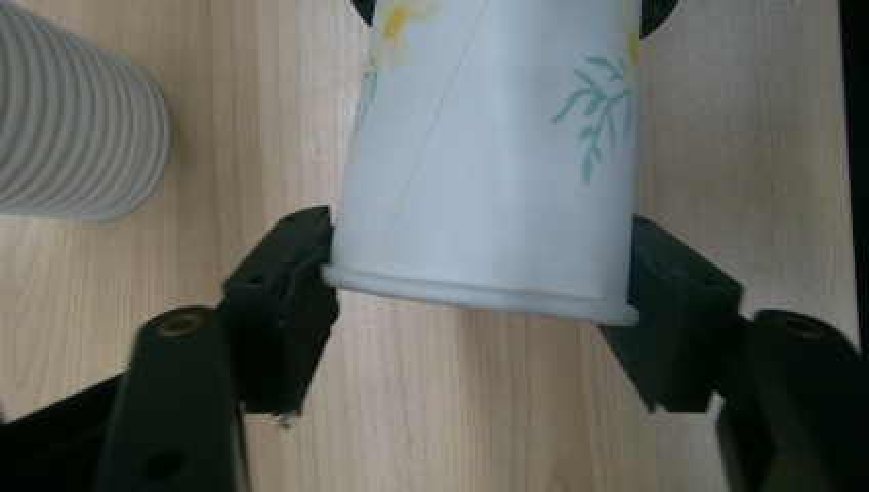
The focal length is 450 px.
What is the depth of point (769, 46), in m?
0.15
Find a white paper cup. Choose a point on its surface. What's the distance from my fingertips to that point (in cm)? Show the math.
Where the fingertips would meet: at (474, 254), depth ≈ 11.2 cm
White paper cup: at (486, 195), depth ≈ 7.0 cm
Ahead = object depth - fingertip depth = 7.0 - 11.2 = -4.2 cm
Right of the fingertips ≈ -0.2 cm
Down from the fingertips ≈ -1.0 cm
Distance = √(ahead² + right² + down²) = √((-4.2)² + (-0.2)² + (-1.0)²) = 4.3 cm
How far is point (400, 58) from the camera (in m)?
0.07
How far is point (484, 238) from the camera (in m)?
0.07
